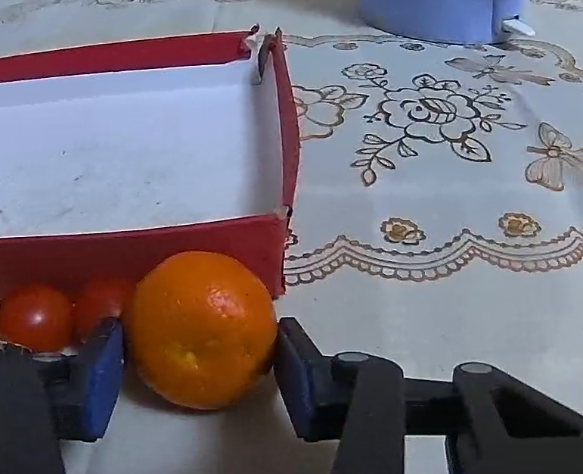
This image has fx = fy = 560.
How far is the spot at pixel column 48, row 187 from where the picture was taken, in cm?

25.3 centimetres

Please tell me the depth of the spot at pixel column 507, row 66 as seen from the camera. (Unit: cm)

37.2 centimetres

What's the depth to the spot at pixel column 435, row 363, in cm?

17.3 centimetres

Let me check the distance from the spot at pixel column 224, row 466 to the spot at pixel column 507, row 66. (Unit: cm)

33.8 centimetres

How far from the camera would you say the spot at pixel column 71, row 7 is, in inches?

20.3 inches

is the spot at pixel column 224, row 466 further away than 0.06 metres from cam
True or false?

True

